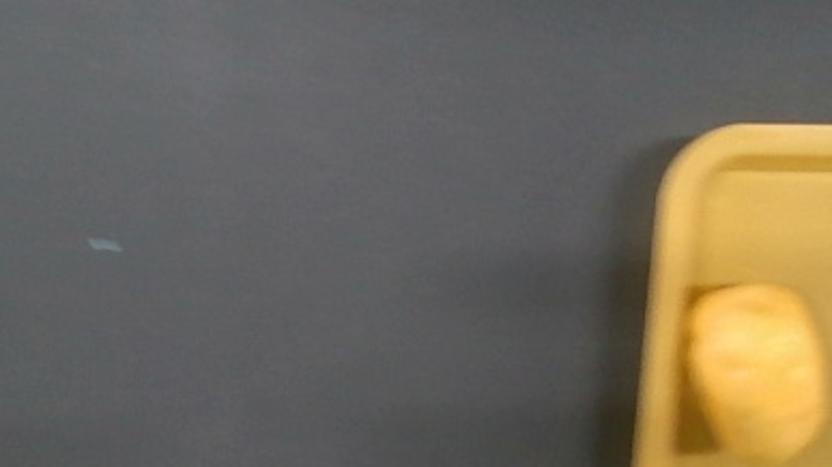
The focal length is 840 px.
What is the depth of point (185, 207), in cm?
42.9
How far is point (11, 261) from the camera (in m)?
0.44
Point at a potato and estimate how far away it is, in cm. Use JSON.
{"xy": [755, 349], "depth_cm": 37.9}
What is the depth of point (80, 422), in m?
0.47
